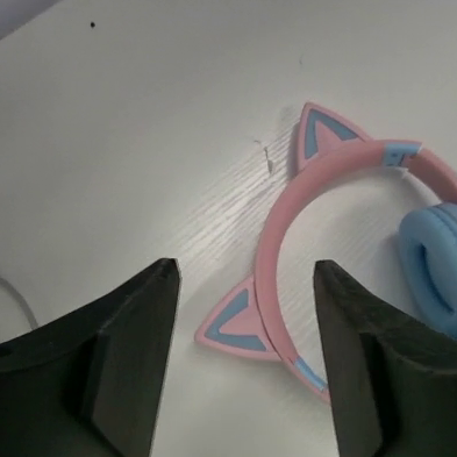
> When the cat ear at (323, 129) and the pink headband are slid together sideways, which edge of the cat ear makes contact, left or right?
a: left
b: right
a
> In a left-right flipped copy of this picture, which side would the pink headband be on relative to the cat ear, left or right?
a: left
b: right
b
> Suppose the wrist-camera picture is spun 180 degrees. Of the cat ear or the pink headband, which ends up closer to the image's top?
a: the pink headband
b: the cat ear
a
